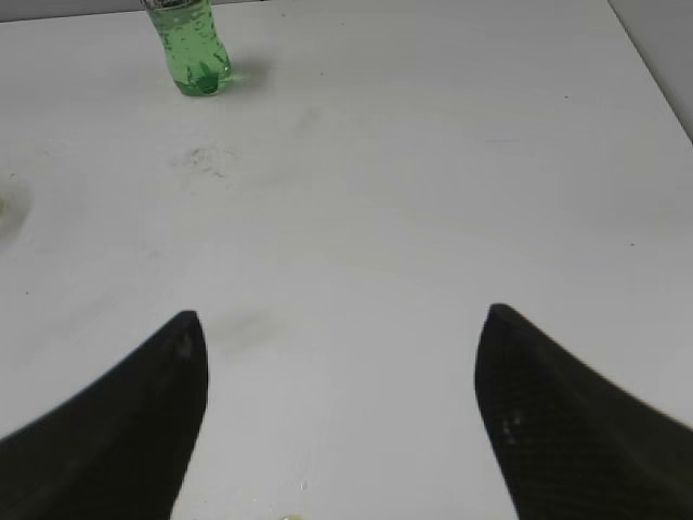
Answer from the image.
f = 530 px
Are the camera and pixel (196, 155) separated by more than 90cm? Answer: Nope.
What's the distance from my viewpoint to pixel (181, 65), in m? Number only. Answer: 0.51
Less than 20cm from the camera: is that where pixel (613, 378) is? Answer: Nope.
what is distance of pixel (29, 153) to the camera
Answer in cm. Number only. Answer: 50
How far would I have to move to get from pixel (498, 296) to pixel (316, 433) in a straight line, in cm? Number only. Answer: 16
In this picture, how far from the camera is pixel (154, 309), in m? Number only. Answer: 0.40
